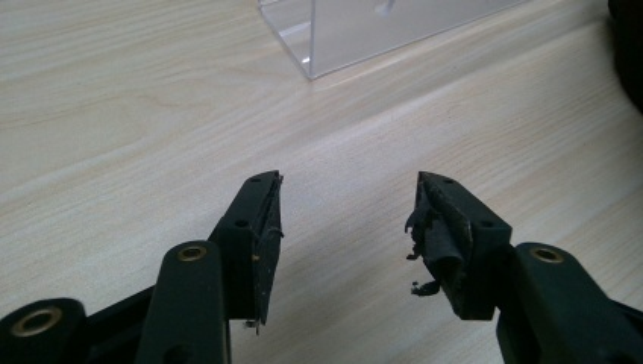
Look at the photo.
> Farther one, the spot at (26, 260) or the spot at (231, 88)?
the spot at (231, 88)
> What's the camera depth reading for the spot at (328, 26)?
14.9 centimetres
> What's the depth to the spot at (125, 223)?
13.0 centimetres
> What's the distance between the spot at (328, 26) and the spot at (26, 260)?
15.3 centimetres
